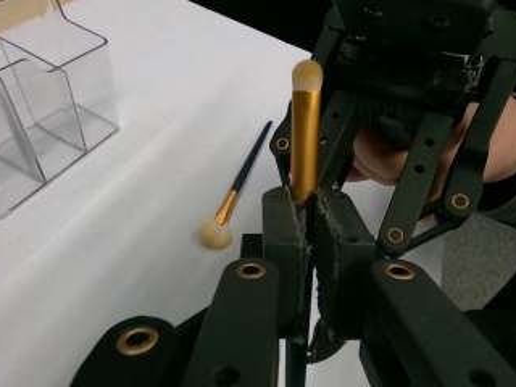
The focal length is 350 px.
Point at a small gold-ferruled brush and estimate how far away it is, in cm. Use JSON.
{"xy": [307, 74], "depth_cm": 8.6}
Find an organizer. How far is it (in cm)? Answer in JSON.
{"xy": [24, 116], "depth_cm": 22.6}
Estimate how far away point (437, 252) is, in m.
0.32
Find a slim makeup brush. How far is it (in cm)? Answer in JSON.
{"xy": [213, 229], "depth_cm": 27.0}
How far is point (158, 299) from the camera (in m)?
0.24
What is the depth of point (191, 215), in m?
0.28
